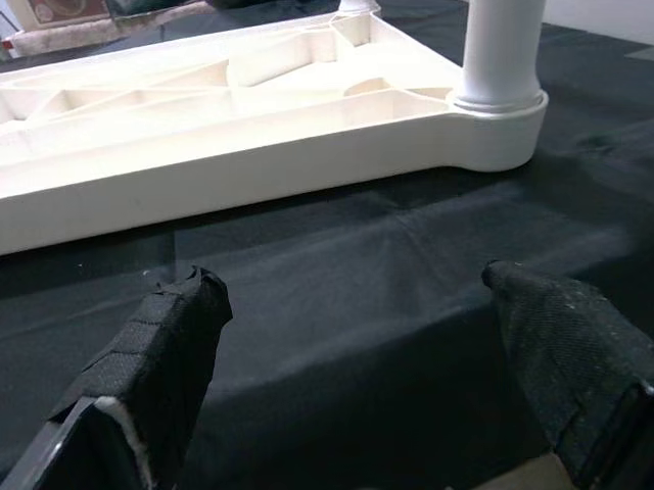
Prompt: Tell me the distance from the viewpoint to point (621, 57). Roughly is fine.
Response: 35 cm

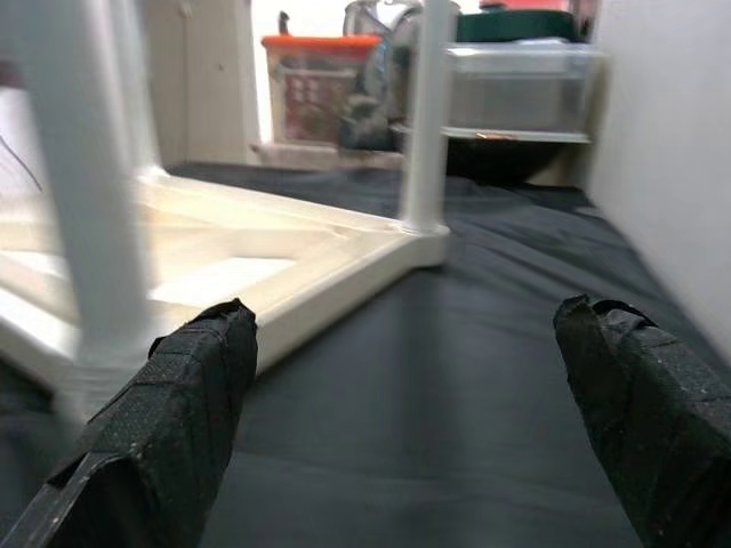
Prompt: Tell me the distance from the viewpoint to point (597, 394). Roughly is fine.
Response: 8 cm

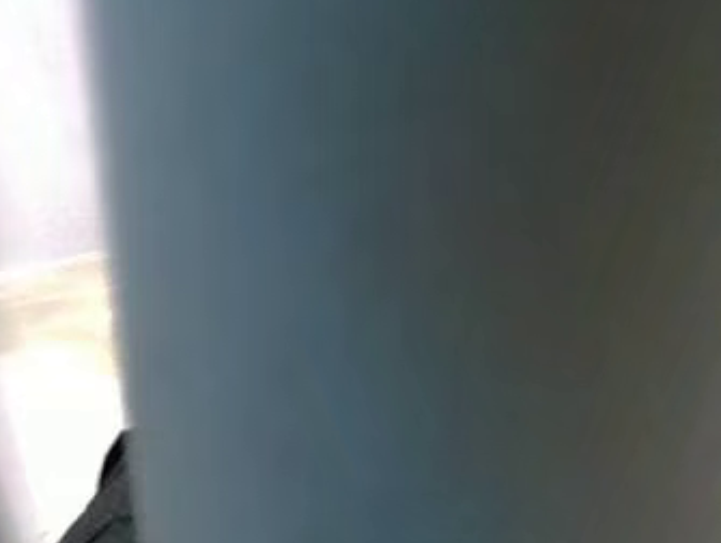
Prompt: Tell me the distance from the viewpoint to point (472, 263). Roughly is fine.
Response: 5 cm

